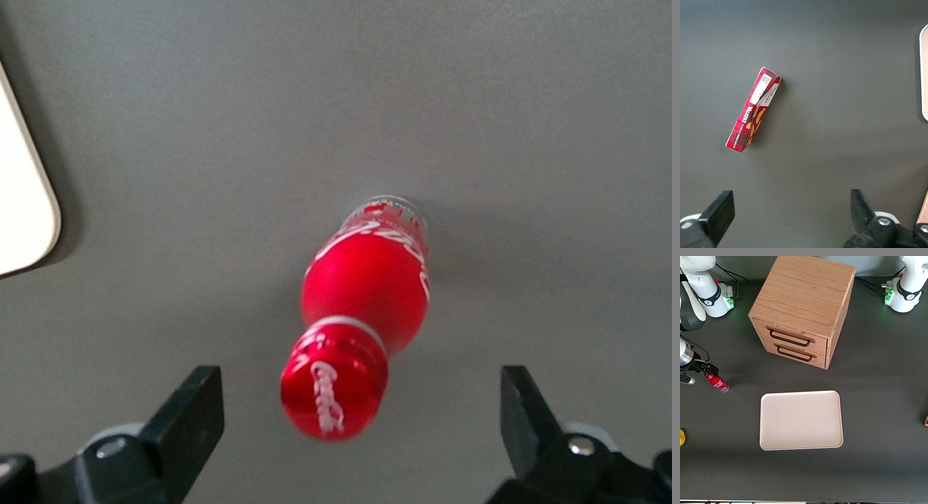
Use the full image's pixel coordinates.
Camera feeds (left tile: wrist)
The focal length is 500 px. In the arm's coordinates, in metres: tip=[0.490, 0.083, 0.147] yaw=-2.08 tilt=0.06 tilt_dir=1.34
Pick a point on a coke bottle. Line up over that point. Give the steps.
Coke bottle: at (362, 310)
Where the gripper would land: (355, 377)
Error right in the picture ≈ 0.002 m
Error up in the picture ≈ 0.021 m
Picture right, in the arm's axes = (cos(yaw), sin(yaw)) = (cos(-2.08), sin(-2.08)) = (-0.487, -0.873)
Picture up, in the arm's axes = (-sin(yaw), cos(yaw)) = (0.873, -0.487)
Move = error right × picture right + error up × picture up = 0.002 × (-0.487, -0.873) + 0.021 × (0.873, -0.487) = (0.017, -0.012) m
Goal = tip + move = (0.490, 0.083) + (0.017, -0.012) = (0.507, 0.071) m
Distance to move = √(0.017² + (-0.012)²) = 0.021 m
Already lined up (within 0.02 m)? 0.021 ≥ 0.02, so no
